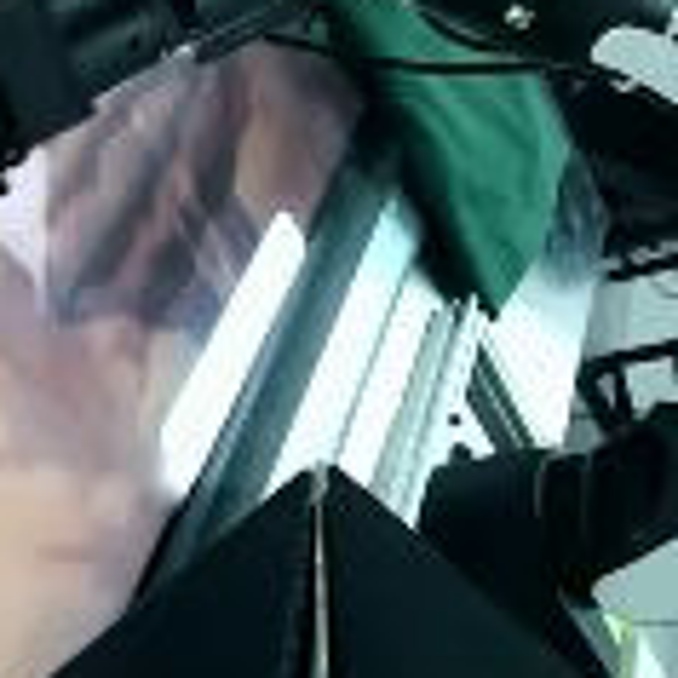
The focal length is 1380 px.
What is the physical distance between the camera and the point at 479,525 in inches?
29.38

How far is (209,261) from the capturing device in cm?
67.0

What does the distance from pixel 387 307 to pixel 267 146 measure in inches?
5.47

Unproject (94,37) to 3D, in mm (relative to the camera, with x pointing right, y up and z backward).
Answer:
(-65, 80, -365)

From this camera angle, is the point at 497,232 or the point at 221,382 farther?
the point at 497,232

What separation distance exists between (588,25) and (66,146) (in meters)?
0.244

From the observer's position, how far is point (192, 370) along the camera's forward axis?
642 millimetres

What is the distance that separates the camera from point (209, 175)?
68.2 centimetres

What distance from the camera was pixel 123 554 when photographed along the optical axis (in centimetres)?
57.7

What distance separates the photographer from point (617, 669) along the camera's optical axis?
2.586ft

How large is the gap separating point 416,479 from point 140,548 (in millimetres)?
231

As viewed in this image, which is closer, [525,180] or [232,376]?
[232,376]

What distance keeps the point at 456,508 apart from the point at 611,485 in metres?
0.087

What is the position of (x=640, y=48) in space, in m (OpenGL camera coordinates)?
(0.097, 0.093, -0.444)

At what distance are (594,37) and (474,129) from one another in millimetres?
437

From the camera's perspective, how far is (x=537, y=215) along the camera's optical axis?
969mm

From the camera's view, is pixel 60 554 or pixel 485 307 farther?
pixel 485 307

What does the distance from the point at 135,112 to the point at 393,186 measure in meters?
0.251

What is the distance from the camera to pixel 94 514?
1.854 ft

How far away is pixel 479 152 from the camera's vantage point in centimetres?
89.1

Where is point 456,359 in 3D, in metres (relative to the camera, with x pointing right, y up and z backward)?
(0.074, -0.013, -0.866)
